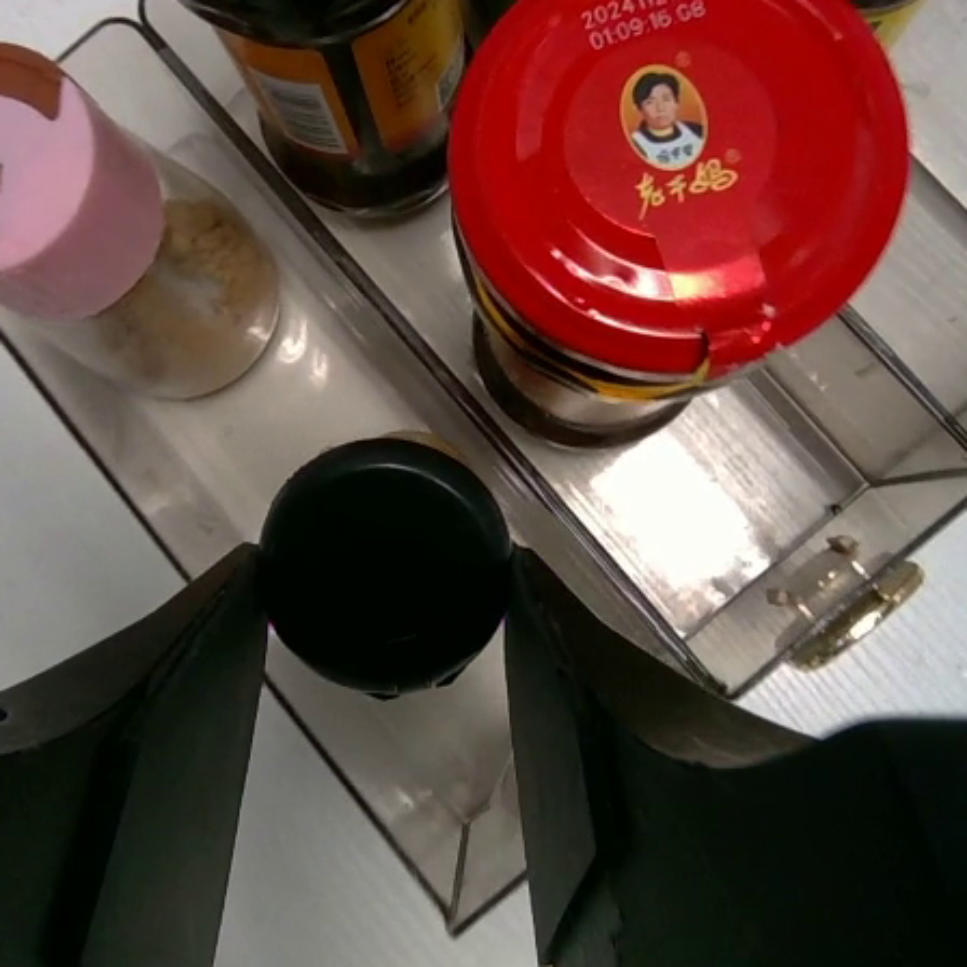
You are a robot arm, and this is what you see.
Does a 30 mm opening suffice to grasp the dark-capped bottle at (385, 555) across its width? No.
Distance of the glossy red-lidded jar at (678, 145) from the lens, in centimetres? 11.9 cm.
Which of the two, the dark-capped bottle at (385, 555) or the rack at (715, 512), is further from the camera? The rack.
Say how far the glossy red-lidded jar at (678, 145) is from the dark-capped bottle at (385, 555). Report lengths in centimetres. 7.4 cm.
